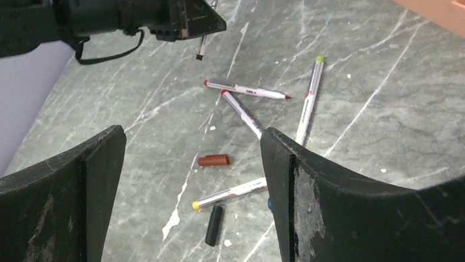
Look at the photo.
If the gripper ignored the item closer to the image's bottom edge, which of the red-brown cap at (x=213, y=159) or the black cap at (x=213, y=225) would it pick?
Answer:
the red-brown cap
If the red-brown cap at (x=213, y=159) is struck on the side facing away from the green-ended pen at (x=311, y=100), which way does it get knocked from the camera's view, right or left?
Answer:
right
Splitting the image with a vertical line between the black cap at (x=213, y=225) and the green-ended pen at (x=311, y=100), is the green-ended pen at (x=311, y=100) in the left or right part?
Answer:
right
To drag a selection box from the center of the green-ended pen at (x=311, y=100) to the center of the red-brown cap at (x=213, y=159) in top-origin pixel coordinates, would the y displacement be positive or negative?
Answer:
positive
